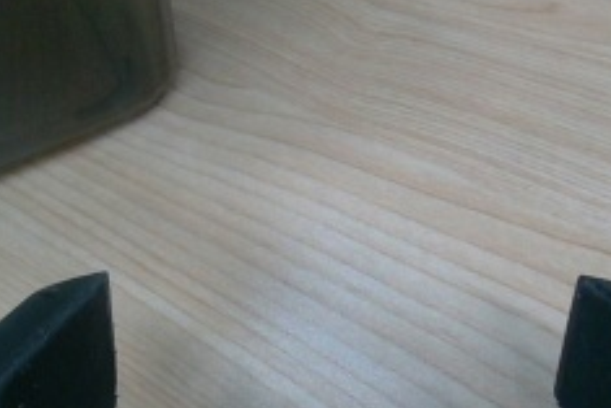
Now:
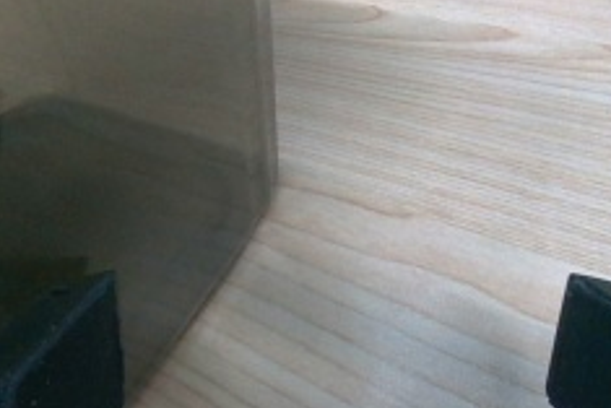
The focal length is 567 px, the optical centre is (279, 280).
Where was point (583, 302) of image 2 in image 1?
on the gripper
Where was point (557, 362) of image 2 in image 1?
on the gripper
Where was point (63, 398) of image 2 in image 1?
on the gripper
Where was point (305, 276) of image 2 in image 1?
out of view
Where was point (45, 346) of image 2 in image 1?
on the gripper
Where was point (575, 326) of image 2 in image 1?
on the gripper
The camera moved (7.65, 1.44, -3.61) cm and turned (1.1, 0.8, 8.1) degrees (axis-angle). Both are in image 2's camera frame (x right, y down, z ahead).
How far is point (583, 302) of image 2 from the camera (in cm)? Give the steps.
In image 1: it moves with the camera, so can't triangulate
Depth by eye ≈ 8.8 cm
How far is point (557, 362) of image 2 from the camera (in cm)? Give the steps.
In image 1: it moves with the camera, so can't triangulate
Depth by eye ≈ 9.6 cm
